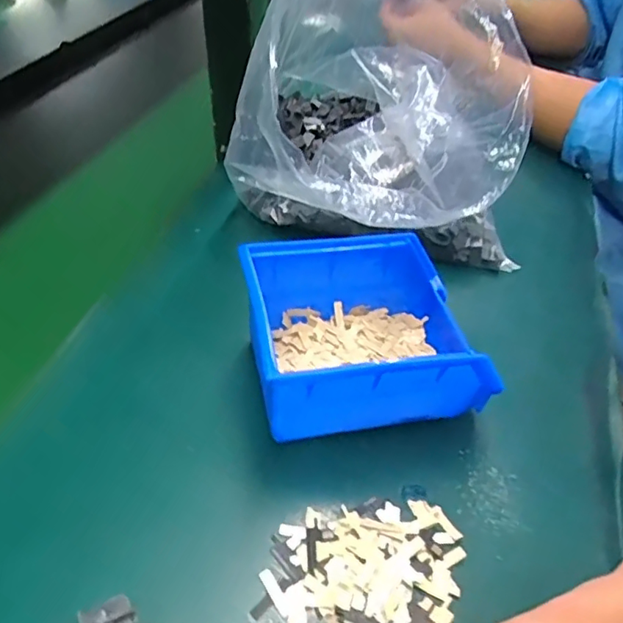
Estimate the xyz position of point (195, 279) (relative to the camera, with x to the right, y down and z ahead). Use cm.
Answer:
(-9.0, -2.5, 43.5)

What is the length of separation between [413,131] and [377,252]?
0.10m

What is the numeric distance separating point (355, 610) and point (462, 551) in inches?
2.47

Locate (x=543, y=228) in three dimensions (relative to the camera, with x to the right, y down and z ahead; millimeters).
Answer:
(208, -74, 503)

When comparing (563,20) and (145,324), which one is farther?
(563,20)

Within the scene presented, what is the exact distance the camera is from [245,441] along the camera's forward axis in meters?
0.34

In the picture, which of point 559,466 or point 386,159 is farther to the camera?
point 386,159

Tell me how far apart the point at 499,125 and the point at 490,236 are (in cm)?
11.6

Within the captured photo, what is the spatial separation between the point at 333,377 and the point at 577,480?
0.17 meters

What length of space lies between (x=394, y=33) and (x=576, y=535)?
631 mm

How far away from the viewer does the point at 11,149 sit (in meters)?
1.16

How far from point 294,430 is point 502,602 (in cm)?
13.3

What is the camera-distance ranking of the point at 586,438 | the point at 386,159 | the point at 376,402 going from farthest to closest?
1. the point at 386,159
2. the point at 586,438
3. the point at 376,402

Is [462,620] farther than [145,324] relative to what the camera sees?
No

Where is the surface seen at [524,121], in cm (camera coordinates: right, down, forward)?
(13.3, -11.8, 35.0)

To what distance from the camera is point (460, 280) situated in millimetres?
442

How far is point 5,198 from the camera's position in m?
1.20

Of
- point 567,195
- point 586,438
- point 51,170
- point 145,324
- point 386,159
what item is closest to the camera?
point 586,438

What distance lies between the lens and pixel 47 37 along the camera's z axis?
4.723ft

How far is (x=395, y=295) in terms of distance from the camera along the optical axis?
1.316 feet

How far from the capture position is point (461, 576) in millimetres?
278

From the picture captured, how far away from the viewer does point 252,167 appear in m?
0.40

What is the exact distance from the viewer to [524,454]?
1.097 feet
